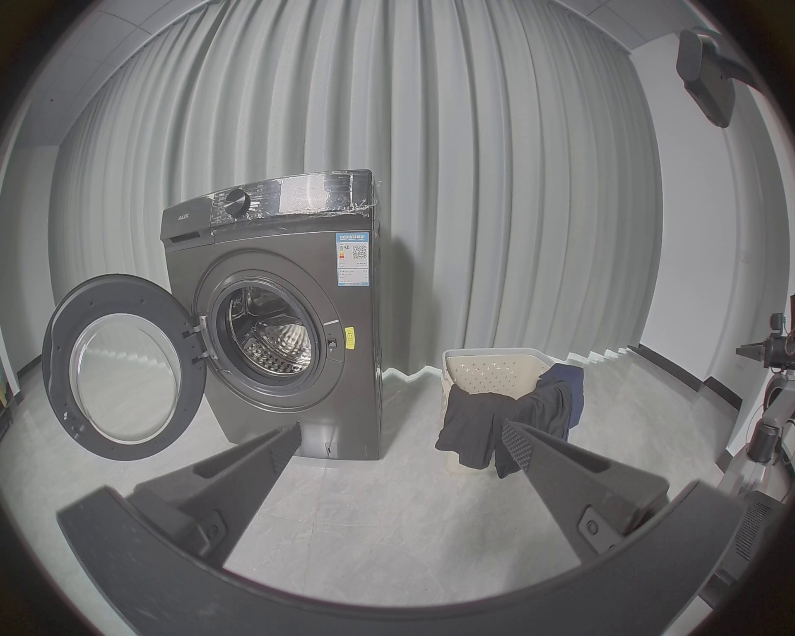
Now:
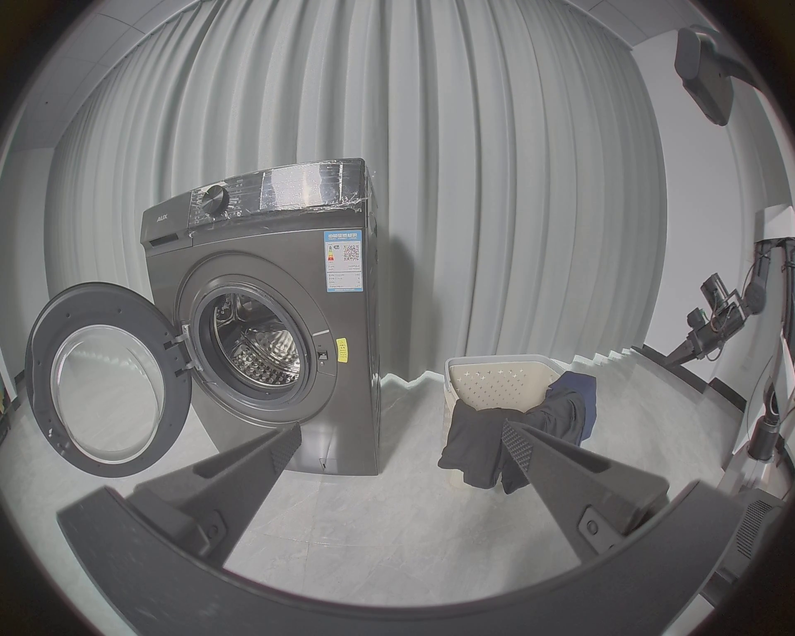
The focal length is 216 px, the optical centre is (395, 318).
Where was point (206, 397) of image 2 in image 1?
[219, 385]
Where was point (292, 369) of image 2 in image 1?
[299, 361]
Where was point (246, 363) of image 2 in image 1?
[256, 354]
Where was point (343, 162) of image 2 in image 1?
[353, 172]
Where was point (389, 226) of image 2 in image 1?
[391, 228]
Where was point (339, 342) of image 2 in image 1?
[347, 330]
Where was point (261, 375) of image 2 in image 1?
[270, 366]
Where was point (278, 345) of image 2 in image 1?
[285, 339]
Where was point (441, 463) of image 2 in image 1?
[438, 445]
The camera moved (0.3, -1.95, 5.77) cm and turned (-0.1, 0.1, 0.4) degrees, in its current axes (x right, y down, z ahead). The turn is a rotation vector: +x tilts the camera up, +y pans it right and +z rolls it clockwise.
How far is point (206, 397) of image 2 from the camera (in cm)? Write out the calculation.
Same point in image 1: (219, 385)
Lens distortion: too large to triangulate
Depth by eye ≈ 47.5 cm
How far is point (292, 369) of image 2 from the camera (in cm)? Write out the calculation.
Same point in image 1: (299, 361)
Lens distortion: small
Corrected for the turn = (299, 361) rotated by (0.1, -0.1, -0.4) degrees = (299, 361)
Parallax in y = 361 - 369 = -8 px, too small to triangulate
Depth by eye ≈ 67.1 cm
